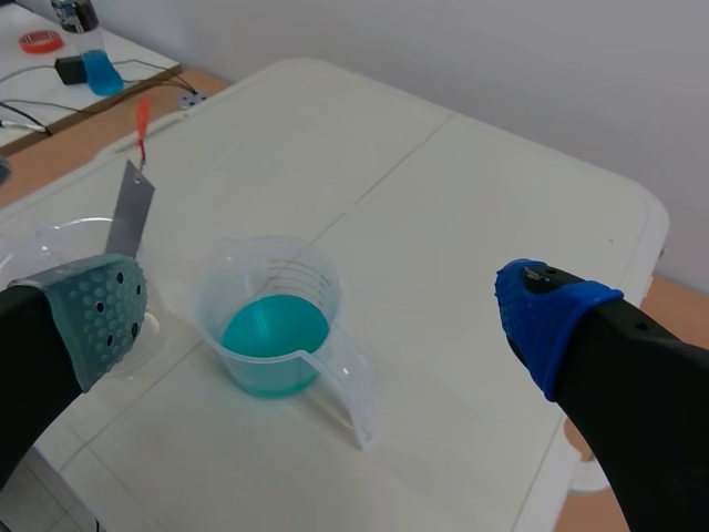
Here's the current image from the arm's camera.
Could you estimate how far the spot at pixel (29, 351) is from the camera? The distance from the camera to the spot at pixel (29, 351) is 8 centimeters.
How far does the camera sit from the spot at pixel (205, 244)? The spot at pixel (205, 244) sits 41 centimeters from the camera.
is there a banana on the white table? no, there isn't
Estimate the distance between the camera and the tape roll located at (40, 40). The estimated depth of the tape roll located at (40, 40) from the camera is 105 centimeters.
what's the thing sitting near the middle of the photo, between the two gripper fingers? it's a clear plastic measuring jug with blue-green liquid in it.
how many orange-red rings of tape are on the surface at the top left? just one
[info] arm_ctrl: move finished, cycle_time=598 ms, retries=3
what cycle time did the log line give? 598 ms
